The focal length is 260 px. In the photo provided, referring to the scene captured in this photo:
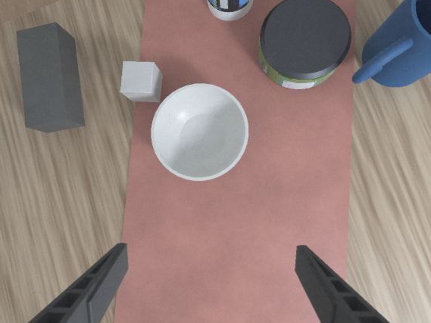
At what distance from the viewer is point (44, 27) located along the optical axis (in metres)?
0.278

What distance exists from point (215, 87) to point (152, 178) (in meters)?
0.118

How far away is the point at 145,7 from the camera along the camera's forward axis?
0.993 feet

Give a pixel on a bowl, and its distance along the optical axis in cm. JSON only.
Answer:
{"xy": [199, 131], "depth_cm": 28.1}

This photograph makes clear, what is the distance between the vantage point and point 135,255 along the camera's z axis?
0.281 meters

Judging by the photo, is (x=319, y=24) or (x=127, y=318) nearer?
(x=319, y=24)

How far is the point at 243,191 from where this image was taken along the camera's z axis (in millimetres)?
276

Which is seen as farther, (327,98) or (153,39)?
(153,39)

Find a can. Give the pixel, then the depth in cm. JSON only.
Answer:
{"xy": [303, 41], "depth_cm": 24.8}

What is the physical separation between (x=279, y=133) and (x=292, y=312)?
18.1 cm

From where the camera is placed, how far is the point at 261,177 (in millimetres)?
276

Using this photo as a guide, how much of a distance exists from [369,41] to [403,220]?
18.0cm

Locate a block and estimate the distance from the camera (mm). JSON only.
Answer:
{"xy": [49, 79], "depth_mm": 272}

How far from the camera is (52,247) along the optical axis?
0.956 ft

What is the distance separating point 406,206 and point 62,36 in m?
0.401

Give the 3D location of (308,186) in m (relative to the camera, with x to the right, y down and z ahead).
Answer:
(0.095, 0.026, 0.271)

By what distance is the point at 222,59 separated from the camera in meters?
0.290

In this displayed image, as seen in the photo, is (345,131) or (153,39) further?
(153,39)

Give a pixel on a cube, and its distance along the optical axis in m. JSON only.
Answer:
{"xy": [141, 81], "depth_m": 0.262}

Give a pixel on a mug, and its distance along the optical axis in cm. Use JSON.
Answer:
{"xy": [412, 38], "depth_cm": 20.5}

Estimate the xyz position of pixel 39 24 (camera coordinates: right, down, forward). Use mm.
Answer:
(-213, -168, 315)

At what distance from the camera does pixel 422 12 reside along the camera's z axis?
247 mm
